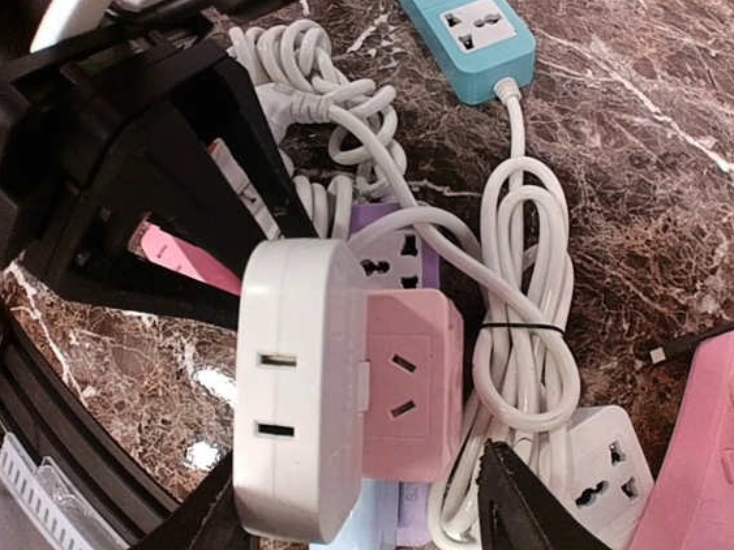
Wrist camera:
Suppose a depth sensor's output is colored so far things are bright and near things are dark. Which of the white plug at (300, 361) or the blue power strip at (483, 44) shows up darker?
Answer: the white plug
A crop window starts centred on the image; to bring it closer to the blue power strip at (483, 44), should it slide right or left?
Answer: right
To slide the blue power strip at (483, 44) away from the centre of the photo, which side of it should you push on, right or left?
Answer: left
If this were one lens of a stereo pair, which would show the larger disparity between left and right images: the white plug at (300, 361) or the blue power strip at (483, 44)?
Answer: the white plug
